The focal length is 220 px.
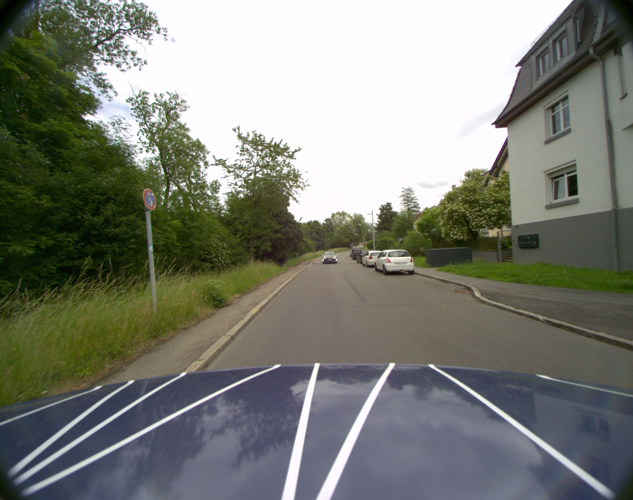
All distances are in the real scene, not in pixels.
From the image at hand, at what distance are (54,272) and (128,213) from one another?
10.8ft

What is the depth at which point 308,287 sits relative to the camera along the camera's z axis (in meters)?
10.2

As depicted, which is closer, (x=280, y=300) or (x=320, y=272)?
(x=280, y=300)

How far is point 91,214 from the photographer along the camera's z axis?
8998 mm

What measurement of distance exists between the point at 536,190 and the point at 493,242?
4.53 meters

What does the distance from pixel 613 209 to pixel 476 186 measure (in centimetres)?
876

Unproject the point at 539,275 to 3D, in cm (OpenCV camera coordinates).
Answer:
(853, 89, 854)

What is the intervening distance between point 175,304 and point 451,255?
53.1 feet

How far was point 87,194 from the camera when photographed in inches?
343

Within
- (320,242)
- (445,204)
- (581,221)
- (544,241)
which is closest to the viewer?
(581,221)

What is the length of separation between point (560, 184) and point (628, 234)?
253 inches

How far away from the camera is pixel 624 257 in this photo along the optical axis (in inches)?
338

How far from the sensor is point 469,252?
15232 millimetres

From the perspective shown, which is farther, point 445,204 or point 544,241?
point 445,204

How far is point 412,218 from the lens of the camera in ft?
190

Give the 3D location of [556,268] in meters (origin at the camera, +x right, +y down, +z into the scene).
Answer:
(11.04, 0.74, 10.26)

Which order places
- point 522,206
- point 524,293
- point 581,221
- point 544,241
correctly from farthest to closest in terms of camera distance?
point 522,206 > point 544,241 > point 581,221 > point 524,293

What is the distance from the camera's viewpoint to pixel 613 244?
8.81 metres

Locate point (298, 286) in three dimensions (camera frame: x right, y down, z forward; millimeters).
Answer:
(-894, 1601, 10308)

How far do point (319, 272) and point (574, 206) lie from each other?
13496 mm

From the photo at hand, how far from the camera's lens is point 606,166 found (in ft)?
29.8

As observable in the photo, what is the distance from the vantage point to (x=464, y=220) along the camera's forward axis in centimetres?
1785
